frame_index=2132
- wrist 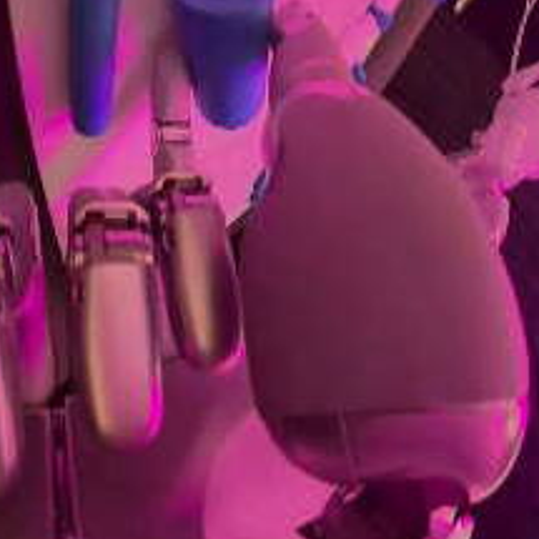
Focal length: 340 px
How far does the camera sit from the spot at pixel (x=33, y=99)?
about 8.4 cm
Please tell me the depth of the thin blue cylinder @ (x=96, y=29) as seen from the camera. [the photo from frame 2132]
about 6.7 cm
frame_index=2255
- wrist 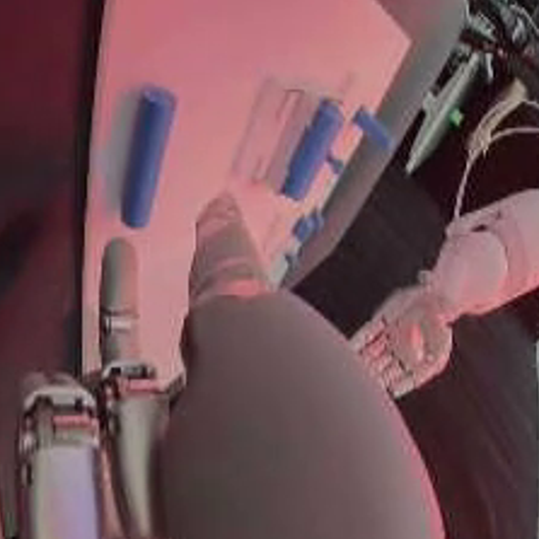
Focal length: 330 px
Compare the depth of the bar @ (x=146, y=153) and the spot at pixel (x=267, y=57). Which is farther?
the spot at pixel (x=267, y=57)
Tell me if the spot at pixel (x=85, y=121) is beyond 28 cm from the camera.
no
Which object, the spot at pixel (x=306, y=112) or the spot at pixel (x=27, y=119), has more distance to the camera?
the spot at pixel (x=306, y=112)
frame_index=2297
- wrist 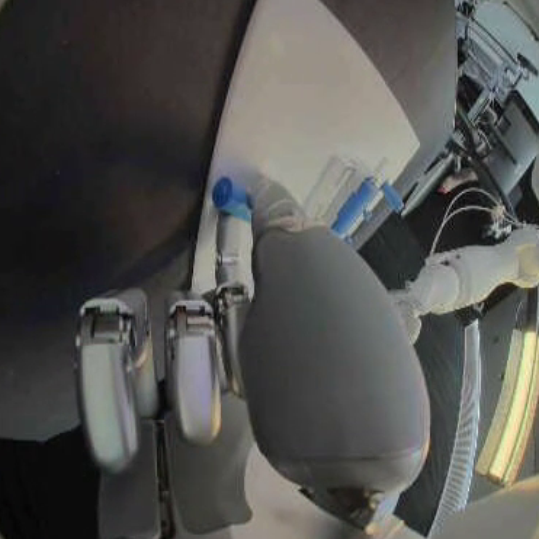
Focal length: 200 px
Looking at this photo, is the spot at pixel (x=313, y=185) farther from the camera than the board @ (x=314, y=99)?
yes
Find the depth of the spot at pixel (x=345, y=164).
about 15.3 cm
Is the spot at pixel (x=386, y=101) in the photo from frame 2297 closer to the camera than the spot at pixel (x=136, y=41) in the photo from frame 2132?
no
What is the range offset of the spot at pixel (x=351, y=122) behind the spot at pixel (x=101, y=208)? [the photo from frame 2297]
about 6.1 cm
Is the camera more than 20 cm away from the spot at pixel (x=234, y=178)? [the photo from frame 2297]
no
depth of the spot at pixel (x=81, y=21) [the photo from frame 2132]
about 6.5 cm
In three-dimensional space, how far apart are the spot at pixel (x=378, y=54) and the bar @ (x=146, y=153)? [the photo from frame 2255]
about 27.4 cm
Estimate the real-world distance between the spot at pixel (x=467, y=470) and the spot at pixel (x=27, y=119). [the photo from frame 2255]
about 190.0 cm
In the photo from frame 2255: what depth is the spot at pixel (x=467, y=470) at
about 140.0 cm
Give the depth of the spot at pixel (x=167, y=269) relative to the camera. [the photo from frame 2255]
about 21.3 cm
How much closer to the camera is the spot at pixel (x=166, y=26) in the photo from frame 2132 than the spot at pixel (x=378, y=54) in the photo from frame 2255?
19.9 cm
